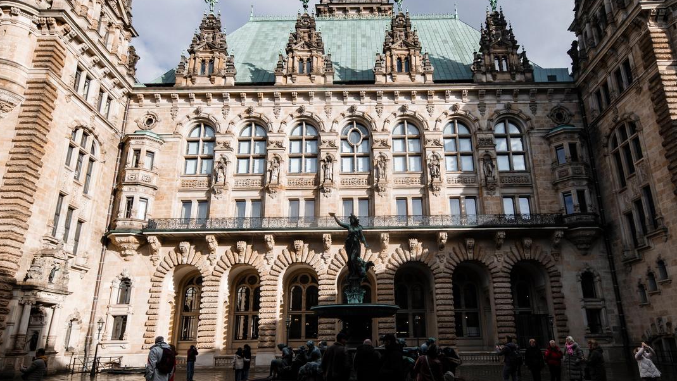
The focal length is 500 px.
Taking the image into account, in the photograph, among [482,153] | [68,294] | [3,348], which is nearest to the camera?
[3,348]

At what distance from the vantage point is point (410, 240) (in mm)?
28266

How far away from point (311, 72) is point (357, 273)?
1876 centimetres

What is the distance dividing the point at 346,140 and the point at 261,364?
13883mm

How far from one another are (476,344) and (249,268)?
44.9 ft

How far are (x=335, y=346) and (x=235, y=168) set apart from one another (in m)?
23.5

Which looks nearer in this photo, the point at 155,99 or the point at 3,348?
the point at 3,348

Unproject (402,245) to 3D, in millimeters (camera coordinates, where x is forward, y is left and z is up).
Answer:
(28396, -3633, -3007)

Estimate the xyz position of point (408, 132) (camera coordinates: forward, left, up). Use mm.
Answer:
(31801, -4521, 3750)

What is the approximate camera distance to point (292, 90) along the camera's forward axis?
31.9 meters

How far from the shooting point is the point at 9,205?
21893 mm

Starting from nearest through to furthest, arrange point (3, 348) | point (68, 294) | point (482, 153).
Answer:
1. point (3, 348)
2. point (68, 294)
3. point (482, 153)

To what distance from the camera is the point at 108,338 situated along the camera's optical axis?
1087 inches

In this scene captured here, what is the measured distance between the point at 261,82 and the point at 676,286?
26.0m

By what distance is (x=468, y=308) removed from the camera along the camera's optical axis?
29518mm

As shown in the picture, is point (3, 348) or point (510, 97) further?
point (510, 97)

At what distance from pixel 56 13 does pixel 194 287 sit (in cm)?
1629

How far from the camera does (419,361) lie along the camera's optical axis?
9143 millimetres

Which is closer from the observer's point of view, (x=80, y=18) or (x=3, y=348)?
(x=3, y=348)

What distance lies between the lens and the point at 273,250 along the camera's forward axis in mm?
28589

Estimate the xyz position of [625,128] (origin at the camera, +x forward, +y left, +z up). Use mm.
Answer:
(26114, -15305, 3357)

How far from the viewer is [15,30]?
23.8 m

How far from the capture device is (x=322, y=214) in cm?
2996
